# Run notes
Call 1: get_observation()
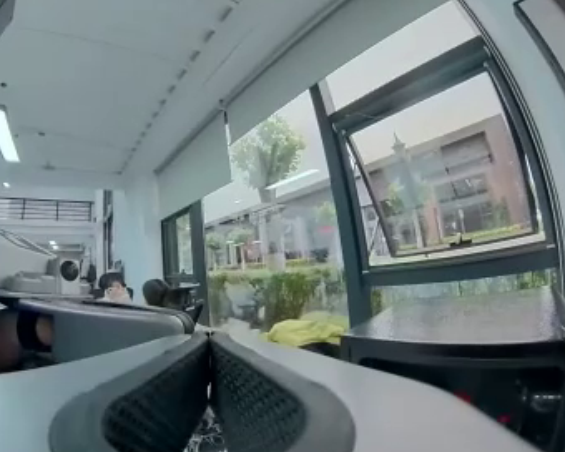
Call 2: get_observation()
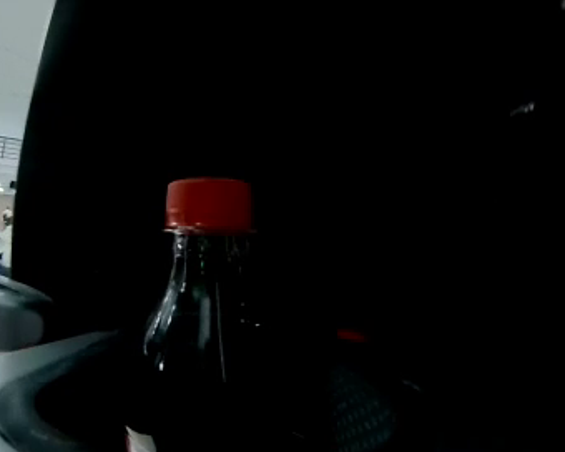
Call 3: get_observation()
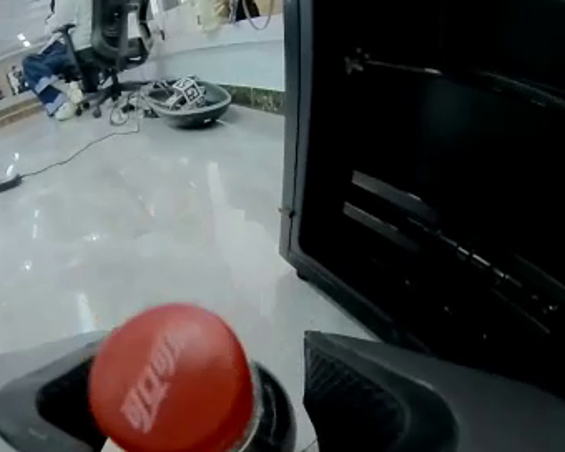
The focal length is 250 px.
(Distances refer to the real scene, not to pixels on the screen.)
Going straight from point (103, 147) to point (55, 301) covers 0.7 meters.
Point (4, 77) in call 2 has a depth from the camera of 1.6 meters.
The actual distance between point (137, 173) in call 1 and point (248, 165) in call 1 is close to 2.2 meters.
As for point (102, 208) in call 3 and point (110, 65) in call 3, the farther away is point (110, 65) in call 3.
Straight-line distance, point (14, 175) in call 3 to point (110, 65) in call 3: 1.0 meters.
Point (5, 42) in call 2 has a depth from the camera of 1.2 meters.
